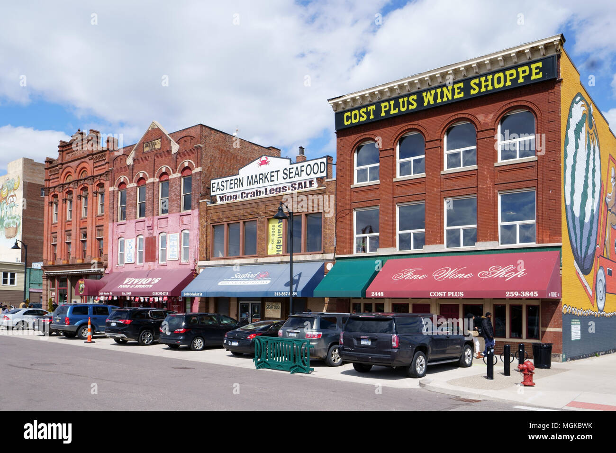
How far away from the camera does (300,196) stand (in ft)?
93.7

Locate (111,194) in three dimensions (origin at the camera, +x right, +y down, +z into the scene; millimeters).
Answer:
(-14499, -2326, 41094)

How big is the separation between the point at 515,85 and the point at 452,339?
10.7 metres

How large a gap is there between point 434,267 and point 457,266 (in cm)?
97

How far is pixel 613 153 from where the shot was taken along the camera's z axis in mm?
29109

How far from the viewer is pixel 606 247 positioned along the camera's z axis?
27.1 meters

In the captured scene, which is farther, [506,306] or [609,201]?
[609,201]

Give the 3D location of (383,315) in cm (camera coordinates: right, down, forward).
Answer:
(204, 242, 1516)

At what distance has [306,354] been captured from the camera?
16.2m

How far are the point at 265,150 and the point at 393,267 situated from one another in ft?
61.4

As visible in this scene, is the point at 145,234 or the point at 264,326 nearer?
the point at 264,326

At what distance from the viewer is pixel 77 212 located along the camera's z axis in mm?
44969

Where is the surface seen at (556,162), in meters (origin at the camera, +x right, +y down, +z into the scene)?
(9.08, -2.35, 20.34)

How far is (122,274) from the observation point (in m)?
38.7

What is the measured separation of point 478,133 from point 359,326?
433 inches

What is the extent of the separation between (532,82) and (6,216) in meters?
70.9

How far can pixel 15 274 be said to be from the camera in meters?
63.0

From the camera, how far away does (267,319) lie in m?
29.6

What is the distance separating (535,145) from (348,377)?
1192 cm

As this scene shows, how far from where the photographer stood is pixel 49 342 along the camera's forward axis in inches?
997
